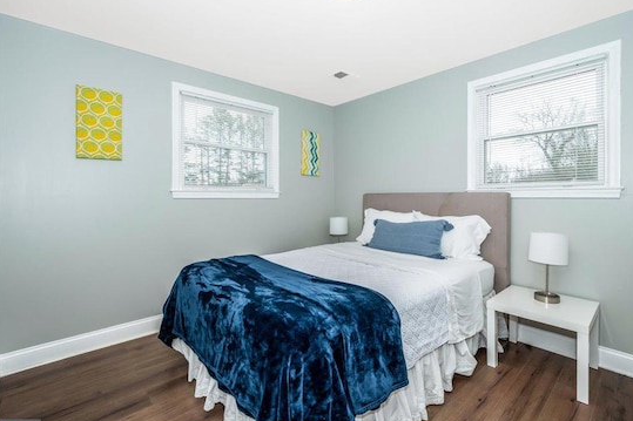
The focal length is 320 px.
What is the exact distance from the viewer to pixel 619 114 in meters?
2.15

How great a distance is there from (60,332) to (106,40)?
8.04ft

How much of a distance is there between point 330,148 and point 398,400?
344cm

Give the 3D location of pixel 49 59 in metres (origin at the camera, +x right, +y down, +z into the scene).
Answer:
(-2.10, -1.21, 2.58)

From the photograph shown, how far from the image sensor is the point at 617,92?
215 cm

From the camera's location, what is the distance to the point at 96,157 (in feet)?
9.13

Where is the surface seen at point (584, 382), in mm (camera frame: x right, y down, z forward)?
(1657, 1061, 1893)

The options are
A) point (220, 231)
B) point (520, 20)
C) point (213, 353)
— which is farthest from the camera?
point (220, 231)

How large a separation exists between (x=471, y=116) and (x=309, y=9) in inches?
72.4

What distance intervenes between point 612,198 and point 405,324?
1.88 m

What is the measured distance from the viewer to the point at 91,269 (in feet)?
9.25

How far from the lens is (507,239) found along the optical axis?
8.86ft

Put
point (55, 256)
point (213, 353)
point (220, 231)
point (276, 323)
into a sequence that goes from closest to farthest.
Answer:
point (276, 323)
point (213, 353)
point (55, 256)
point (220, 231)

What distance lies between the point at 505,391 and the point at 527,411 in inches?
7.6

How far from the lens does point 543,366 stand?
7.65 ft

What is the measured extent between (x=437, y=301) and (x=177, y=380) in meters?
1.87

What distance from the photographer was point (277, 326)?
4.94 ft

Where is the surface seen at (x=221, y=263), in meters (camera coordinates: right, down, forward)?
(-0.73, 0.41, 2.54)

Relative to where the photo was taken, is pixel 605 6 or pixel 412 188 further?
pixel 412 188

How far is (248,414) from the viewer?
1.52 meters

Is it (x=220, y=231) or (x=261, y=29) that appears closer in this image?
(x=261, y=29)

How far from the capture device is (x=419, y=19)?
228cm
